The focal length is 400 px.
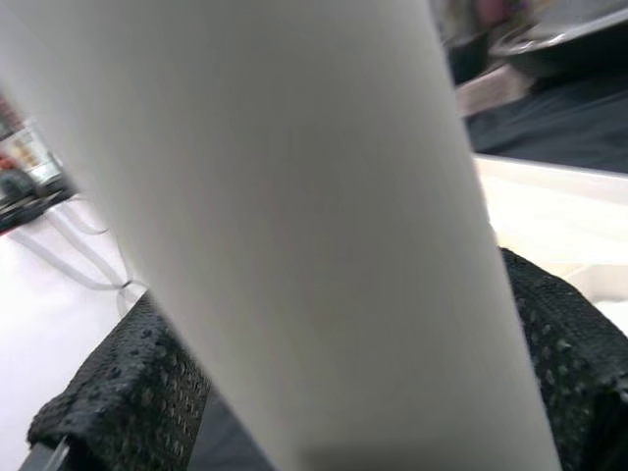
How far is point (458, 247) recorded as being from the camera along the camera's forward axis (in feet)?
0.203

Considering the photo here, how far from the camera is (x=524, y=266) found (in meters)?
0.076

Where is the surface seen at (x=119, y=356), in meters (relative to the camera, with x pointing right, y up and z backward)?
(-0.031, -0.019, -0.062)

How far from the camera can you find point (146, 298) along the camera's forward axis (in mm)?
73

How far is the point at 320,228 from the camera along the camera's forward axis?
54 millimetres

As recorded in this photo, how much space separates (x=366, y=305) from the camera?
0.194ft

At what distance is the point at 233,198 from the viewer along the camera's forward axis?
53 mm

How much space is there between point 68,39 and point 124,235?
0.027 m

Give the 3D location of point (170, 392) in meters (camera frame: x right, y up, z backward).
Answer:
(-0.024, -0.026, -0.066)

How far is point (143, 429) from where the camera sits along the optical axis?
0.060m

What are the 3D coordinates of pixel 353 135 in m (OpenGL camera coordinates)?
(0.005, 0.013, -0.052)

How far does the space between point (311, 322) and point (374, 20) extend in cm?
4.2

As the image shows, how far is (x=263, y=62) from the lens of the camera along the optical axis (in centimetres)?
4.9

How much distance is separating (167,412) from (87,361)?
0.050 ft

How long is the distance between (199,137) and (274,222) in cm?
1.4

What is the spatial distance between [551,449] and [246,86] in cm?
7.6

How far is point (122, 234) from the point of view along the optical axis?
0.203 ft

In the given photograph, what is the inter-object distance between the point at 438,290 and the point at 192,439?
0.053 m
